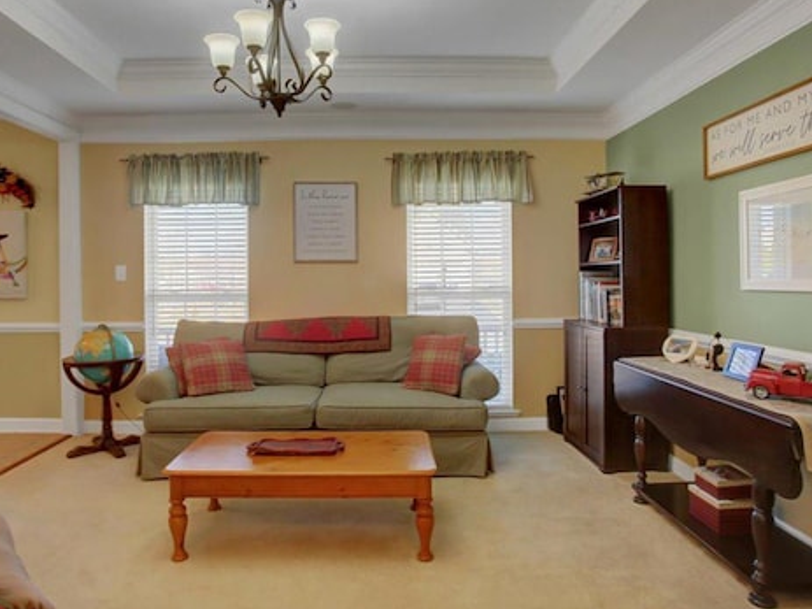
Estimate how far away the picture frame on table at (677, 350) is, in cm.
313.5
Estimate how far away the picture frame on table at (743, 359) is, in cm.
258.4
